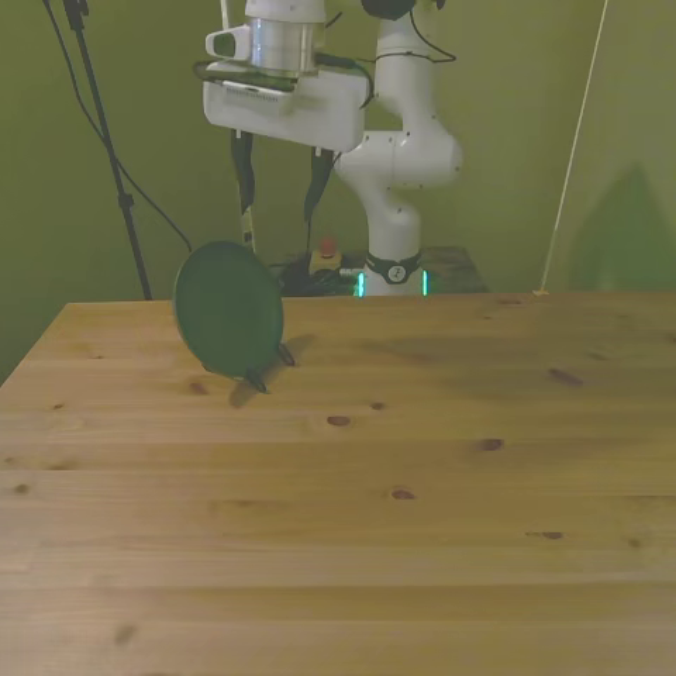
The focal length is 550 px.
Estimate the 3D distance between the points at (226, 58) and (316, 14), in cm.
11.1
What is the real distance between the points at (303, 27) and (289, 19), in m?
0.017
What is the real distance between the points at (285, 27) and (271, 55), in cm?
3.0
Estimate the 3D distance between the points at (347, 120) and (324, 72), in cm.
5.7
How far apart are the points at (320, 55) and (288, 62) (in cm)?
4.0
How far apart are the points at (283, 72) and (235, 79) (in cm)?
7.1
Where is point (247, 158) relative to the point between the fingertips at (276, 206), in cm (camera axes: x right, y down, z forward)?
-3.5, -5.4, -2.8
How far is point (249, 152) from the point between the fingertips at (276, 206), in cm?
7.4
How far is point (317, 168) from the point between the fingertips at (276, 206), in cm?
9.0
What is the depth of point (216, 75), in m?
0.635
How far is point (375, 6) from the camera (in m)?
0.599
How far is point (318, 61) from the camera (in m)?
0.590
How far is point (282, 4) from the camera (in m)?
0.545
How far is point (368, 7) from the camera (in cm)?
60.6
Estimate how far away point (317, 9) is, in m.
0.561
